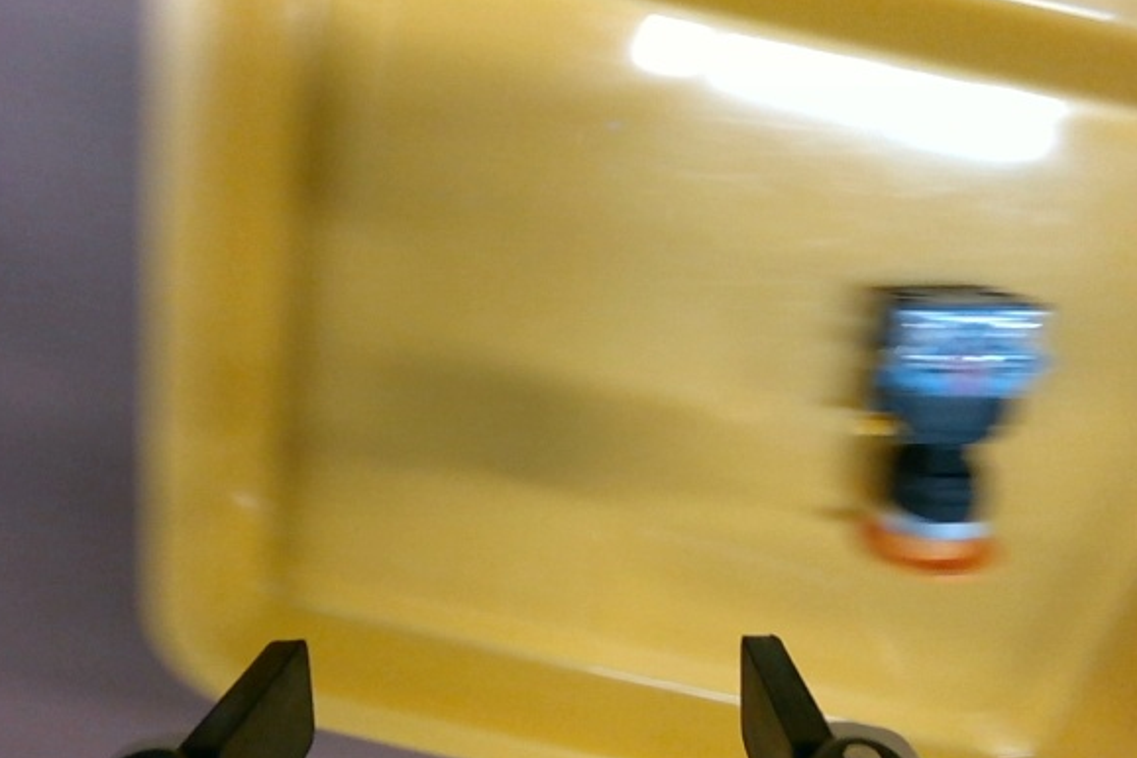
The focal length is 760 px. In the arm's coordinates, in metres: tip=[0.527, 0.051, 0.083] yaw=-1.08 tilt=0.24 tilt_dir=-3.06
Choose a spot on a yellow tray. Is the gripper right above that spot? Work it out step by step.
Yellow tray: pixel (535, 195)
Where the gripper would land: (564, 477)
Offset right in the picture ≈ -0.007 m
Offset up in the picture ≈ 0.088 m
Picture right, in the arm's axes = (cos(yaw), sin(yaw)) = (cos(-1.08), sin(-1.08)) = (0.471, -0.882)
Picture up, in the arm's axes = (-sin(yaw), cos(yaw)) = (0.882, 0.471)
Move = offset right × picture right + offset up × picture up = -0.007 × (0.471, -0.882) + 0.088 × (0.882, 0.471) = (0.074, 0.048) m
Target = tip + move = (0.527, 0.051) + (0.074, 0.048) = (0.601, 0.099) m
Distance to move = √(0.074² + 0.048²) = 0.088 m
Lined up (within 0.02 m)? 0.088 ≥ 0.02, so no
